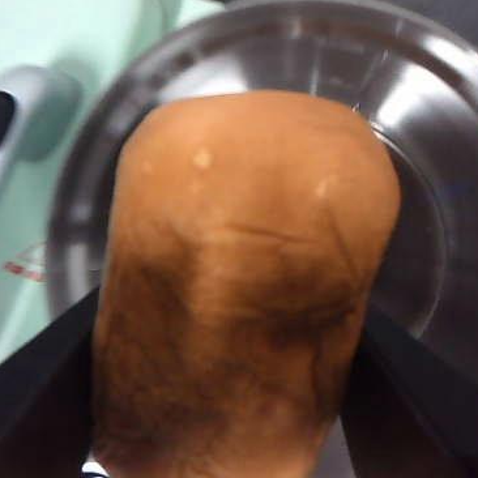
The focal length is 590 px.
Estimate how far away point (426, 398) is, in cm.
7.8
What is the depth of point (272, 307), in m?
0.086
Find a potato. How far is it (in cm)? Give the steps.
Location: (243, 270)
Endpoints: (103, 270), (364, 308)
Span in the image = √((364 - 103)² + (308 - 270)²) = 264 px
Real span ≈ 4.1 cm
Depth = focal length × real span / span in the image = 590 × 4.1 / 264 = 9.2 cm
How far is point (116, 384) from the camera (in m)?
0.092
